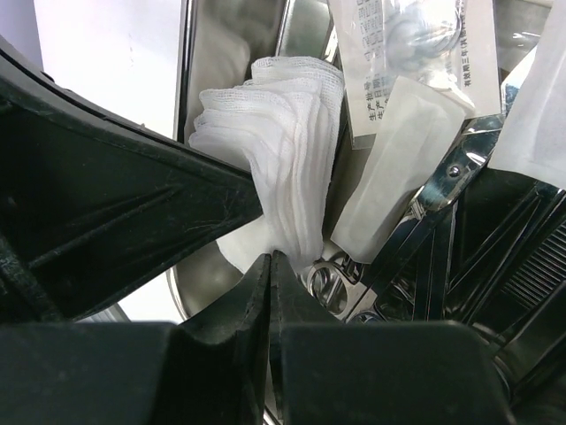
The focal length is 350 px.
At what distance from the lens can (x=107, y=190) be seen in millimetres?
103

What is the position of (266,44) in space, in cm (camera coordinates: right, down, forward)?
(-0.7, -7.0, 14.4)

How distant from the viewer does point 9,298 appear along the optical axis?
9.1 cm

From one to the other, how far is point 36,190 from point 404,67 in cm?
10.8

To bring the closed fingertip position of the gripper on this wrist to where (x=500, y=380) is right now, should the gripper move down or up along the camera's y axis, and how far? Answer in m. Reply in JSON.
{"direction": "down", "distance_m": 0.033}

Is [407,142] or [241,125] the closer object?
[407,142]

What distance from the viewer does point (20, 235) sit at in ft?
0.308

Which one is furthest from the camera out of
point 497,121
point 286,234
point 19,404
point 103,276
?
point 286,234

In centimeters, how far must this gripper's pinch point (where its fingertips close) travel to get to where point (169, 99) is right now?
13.3

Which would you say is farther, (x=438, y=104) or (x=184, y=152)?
(x=184, y=152)

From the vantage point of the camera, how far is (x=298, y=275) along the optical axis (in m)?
0.153

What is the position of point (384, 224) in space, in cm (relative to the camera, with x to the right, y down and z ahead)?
(3.4, 0.3, 12.0)

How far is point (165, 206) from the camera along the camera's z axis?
11.5 cm

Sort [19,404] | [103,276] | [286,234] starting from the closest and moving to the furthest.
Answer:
[19,404], [103,276], [286,234]

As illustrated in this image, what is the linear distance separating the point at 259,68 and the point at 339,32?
0.035 metres

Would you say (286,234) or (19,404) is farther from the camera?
(286,234)

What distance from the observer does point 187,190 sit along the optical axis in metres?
0.117

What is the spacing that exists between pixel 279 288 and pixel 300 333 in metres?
0.069

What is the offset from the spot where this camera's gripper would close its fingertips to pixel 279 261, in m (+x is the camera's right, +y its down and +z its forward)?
(0.003, -0.002, -0.020)

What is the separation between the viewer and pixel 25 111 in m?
0.085

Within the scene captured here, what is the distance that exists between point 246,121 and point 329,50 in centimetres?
4.0

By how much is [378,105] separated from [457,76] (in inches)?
0.96

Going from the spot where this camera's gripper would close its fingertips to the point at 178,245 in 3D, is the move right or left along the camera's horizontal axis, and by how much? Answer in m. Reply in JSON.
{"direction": "left", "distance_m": 0.032}

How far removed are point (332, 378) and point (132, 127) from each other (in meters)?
0.105

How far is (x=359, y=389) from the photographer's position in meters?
0.030

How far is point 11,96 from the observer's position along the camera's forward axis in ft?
0.261

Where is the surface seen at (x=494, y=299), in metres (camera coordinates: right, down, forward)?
(0.064, 0.026, 0.106)
